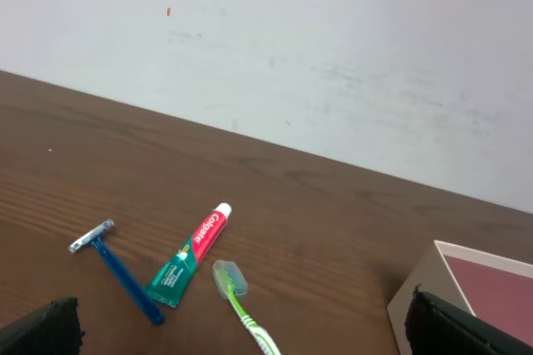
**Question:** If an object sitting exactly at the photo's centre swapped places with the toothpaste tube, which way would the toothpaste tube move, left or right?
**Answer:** right

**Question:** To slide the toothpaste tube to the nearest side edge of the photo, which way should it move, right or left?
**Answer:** left

